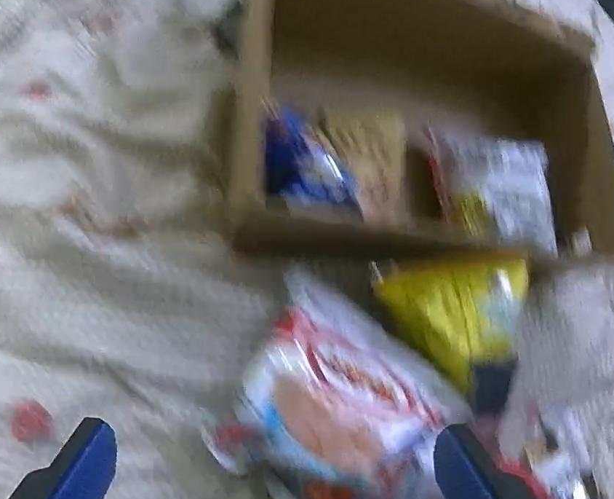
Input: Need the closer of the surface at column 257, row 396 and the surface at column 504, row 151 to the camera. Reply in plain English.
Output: Closer: the surface at column 257, row 396
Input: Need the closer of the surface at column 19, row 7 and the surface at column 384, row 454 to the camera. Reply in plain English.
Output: Closer: the surface at column 384, row 454
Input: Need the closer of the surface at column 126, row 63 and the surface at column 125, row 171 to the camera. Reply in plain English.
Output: Closer: the surface at column 125, row 171
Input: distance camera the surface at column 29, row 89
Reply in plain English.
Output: I'd estimate 31.2 cm.
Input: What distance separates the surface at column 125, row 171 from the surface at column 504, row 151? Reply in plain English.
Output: The distance is about 27.2 cm.
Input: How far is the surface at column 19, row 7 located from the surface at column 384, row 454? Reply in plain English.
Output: About 51.4 cm apart.
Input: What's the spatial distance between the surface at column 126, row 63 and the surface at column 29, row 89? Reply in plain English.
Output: Best guess: 8.8 cm.
